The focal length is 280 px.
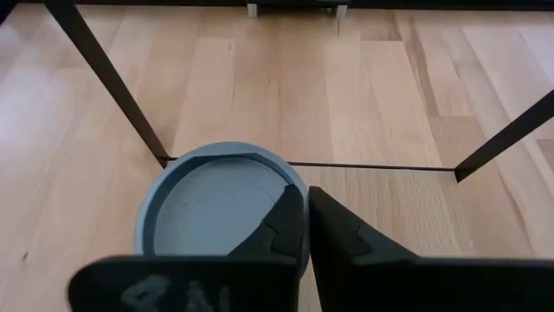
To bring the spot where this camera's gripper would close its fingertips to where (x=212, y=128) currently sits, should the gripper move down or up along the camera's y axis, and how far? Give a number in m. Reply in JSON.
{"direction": "up", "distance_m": 0.044}

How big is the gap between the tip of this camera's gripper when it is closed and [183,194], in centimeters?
4.8

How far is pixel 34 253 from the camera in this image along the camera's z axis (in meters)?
0.208

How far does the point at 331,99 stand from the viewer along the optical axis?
0.280 meters

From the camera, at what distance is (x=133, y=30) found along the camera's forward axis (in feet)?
1.076

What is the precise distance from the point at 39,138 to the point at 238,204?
252 millimetres

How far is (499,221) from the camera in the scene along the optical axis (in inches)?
8.70

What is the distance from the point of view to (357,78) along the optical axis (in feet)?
0.962

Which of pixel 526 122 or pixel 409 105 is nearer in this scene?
pixel 526 122

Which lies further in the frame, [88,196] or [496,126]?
[496,126]

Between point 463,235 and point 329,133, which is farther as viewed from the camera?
point 329,133

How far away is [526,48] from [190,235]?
16.01 inches

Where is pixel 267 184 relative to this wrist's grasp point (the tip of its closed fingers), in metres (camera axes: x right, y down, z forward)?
(-0.014, -0.007, 0.005)

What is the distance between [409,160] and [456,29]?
0.201 meters

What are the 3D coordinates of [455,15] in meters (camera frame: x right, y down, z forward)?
(0.222, -0.173, 0.343)

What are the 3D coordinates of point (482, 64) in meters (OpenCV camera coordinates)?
(0.226, -0.100, 0.304)

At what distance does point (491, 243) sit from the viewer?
213 mm

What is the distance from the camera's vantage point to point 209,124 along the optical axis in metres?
0.265

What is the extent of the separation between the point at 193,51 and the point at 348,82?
0.172 meters

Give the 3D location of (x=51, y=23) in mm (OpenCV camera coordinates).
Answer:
(-268, -158, 335)

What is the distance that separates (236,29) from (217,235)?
11.25 inches

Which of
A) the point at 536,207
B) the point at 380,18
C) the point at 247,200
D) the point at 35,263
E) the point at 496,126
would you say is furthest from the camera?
the point at 380,18

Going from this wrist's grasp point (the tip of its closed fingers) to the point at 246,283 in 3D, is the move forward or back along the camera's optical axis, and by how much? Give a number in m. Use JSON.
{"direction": "back", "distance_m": 0.075}

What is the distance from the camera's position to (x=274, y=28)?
33.1 cm

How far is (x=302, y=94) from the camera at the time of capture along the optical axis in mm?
283

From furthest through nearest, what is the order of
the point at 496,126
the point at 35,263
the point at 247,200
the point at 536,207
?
1. the point at 496,126
2. the point at 536,207
3. the point at 35,263
4. the point at 247,200

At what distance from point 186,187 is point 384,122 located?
0.691ft
